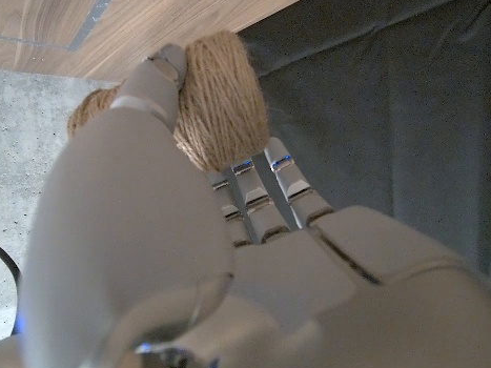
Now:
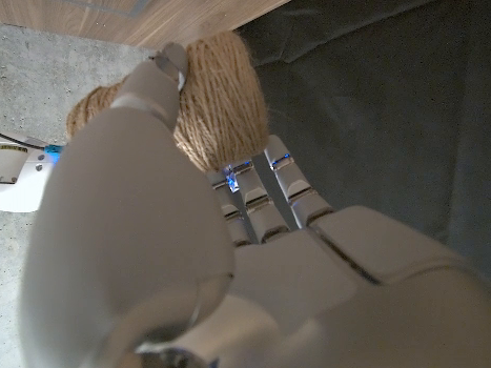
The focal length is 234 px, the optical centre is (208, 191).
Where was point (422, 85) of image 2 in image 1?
[355, 113]
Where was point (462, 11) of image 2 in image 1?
[379, 48]
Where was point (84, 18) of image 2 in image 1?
[17, 53]
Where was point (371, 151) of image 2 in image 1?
[320, 175]
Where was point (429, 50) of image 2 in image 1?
[357, 82]
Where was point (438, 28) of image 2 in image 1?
[362, 63]
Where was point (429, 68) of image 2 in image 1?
[359, 98]
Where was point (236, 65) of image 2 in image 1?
moved
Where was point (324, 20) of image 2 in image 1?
[264, 53]
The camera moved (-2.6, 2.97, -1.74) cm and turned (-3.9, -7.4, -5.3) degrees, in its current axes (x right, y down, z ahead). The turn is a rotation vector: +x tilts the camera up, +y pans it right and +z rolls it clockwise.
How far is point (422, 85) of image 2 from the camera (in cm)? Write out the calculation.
Match in image 1: (355, 113)
Lens distortion: small, but non-square pixels can throw off triangulation
Depth ~ 32.3 cm
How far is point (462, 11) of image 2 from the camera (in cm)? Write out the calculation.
Match in image 1: (379, 48)
Lens distortion: small, but non-square pixels can throw off triangulation
Depth ~ 28.3 cm
